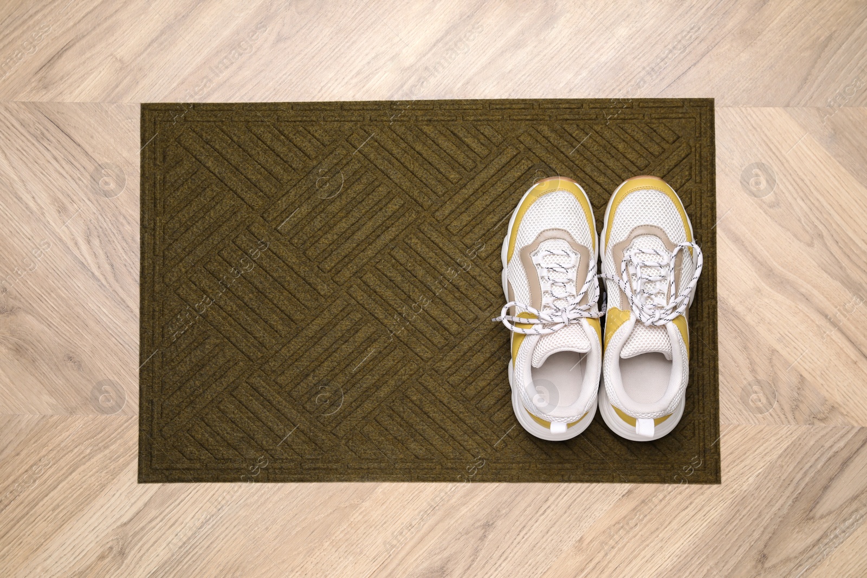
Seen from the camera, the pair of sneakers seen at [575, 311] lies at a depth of 653 millimeters.
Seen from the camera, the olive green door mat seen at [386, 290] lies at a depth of 691 millimeters.
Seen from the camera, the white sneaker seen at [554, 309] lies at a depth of 655 millimeters.
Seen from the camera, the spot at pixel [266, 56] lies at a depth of 702 millimeters.
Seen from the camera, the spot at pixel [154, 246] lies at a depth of 695 millimeters.
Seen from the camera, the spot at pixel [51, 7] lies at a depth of 708 millimeters.
